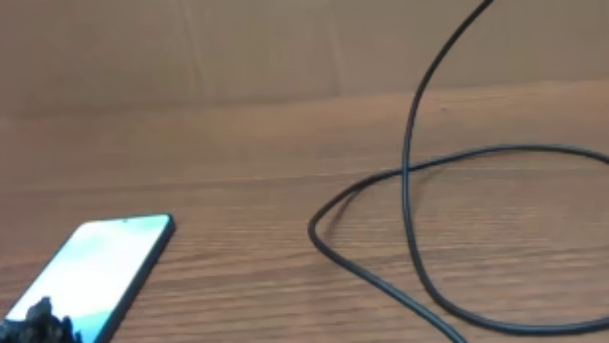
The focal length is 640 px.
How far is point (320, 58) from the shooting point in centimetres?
64.1

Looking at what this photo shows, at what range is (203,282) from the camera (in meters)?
0.429

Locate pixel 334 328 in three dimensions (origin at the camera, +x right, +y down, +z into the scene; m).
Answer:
(0.018, 0.086, 0.365)

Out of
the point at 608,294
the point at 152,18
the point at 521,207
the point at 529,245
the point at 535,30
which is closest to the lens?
the point at 608,294

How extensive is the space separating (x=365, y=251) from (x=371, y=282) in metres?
0.032

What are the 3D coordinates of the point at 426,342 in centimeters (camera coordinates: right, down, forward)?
(6.5, 8.9, 33.9)

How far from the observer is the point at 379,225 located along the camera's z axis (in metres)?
0.439

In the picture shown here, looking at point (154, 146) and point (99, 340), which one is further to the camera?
point (154, 146)

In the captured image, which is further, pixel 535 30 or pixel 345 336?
pixel 535 30

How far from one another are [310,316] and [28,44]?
50.7cm

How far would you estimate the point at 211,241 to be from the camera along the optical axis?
468mm

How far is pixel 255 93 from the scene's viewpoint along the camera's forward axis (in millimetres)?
681

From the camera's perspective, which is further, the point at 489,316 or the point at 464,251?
the point at 464,251

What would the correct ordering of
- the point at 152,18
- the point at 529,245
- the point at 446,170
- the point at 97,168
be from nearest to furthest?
1. the point at 529,245
2. the point at 446,170
3. the point at 97,168
4. the point at 152,18

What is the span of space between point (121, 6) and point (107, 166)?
0.174 m

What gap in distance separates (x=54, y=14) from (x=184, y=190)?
0.287 m

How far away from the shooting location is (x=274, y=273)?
42.2 centimetres

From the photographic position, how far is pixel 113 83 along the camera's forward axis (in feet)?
2.375

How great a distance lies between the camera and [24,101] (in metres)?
0.766

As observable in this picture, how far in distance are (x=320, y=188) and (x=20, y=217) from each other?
0.246 m

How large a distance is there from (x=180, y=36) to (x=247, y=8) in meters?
0.081

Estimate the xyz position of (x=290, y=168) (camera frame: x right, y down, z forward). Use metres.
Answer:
(-0.009, -0.003, 0.536)

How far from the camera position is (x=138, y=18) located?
2.218 feet
